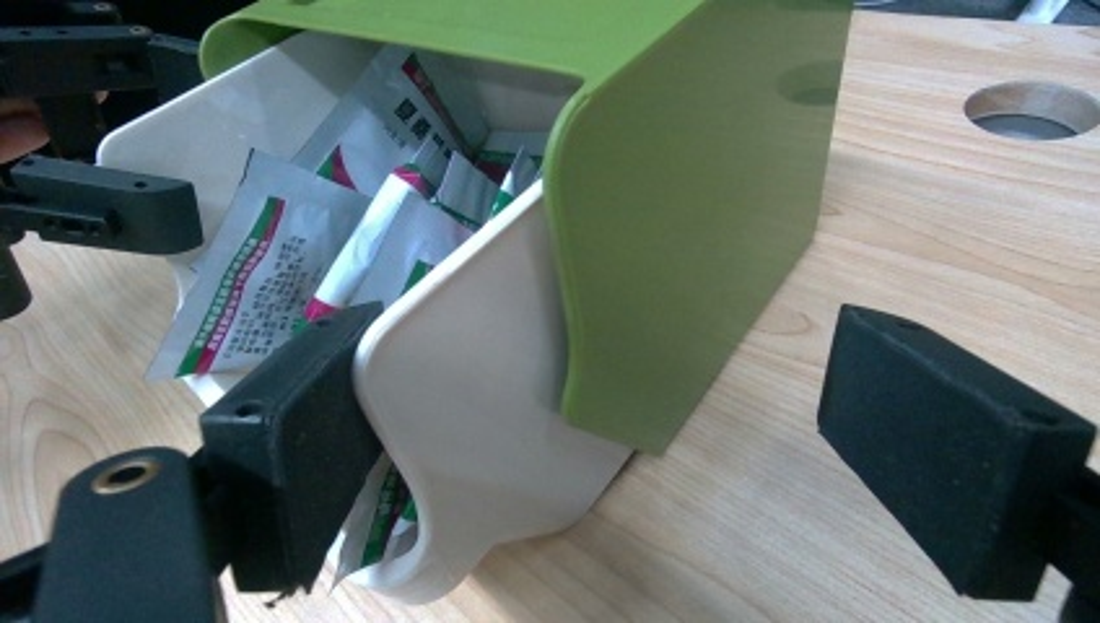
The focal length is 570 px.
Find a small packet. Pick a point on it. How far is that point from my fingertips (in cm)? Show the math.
Where the fingertips would meet: at (593, 344), depth ≈ 11.2 cm
Small packet: at (291, 216), depth ≈ 16.2 cm
Ahead = object depth − fingertip depth = 16.2 − 11.2 = 5.0 cm
Right of the fingertips ≈ -8.3 cm
Down from the fingertips ≈ -3.4 cm
Total distance = √(ahead² + right² + down²) = √(5.0² + (-8.3)² + (-3.4)²) = 10.3 cm
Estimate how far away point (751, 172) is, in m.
0.153
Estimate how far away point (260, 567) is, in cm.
6.5
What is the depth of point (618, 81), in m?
0.094
